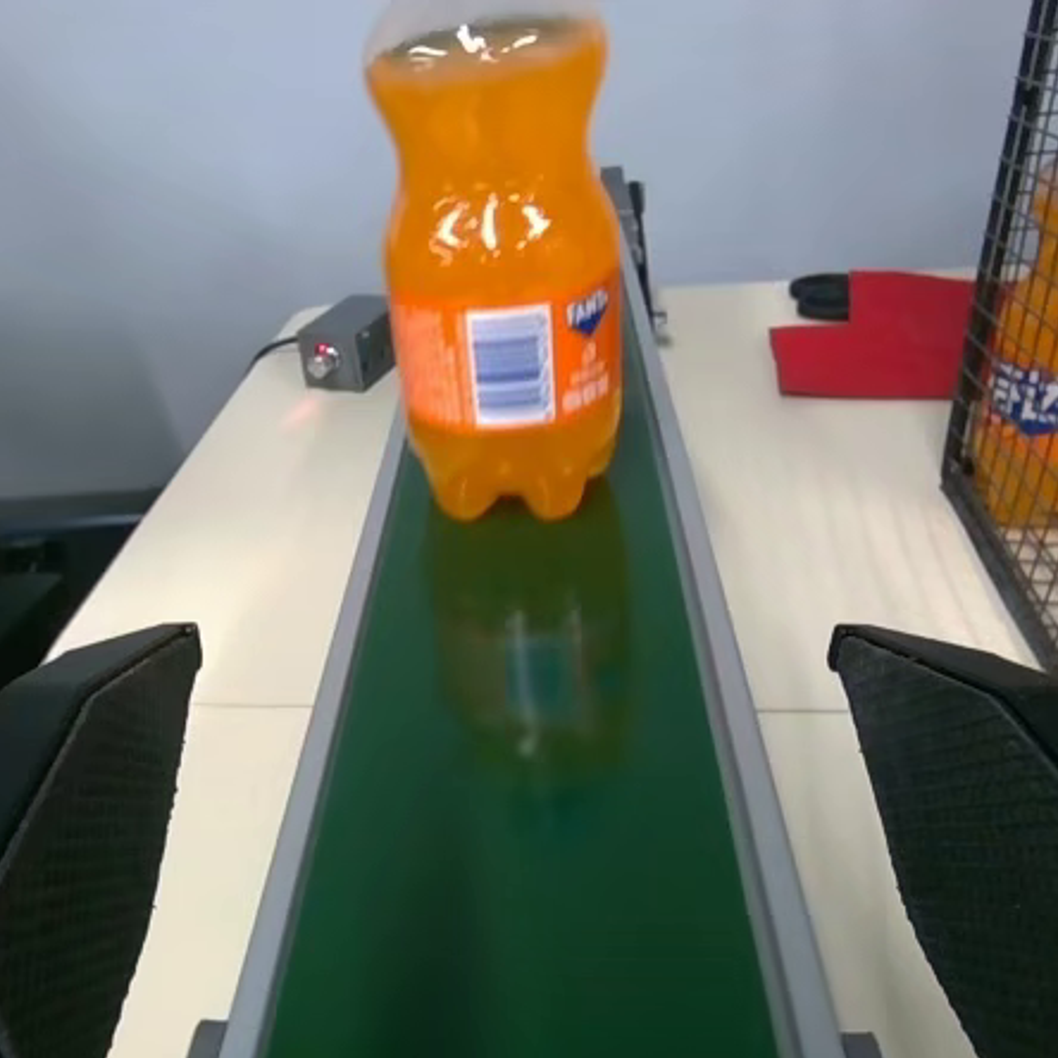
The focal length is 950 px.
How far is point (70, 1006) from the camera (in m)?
0.066
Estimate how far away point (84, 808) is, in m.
0.070
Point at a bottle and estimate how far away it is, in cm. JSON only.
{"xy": [506, 287], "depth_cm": 23.9}
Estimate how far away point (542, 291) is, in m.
0.239
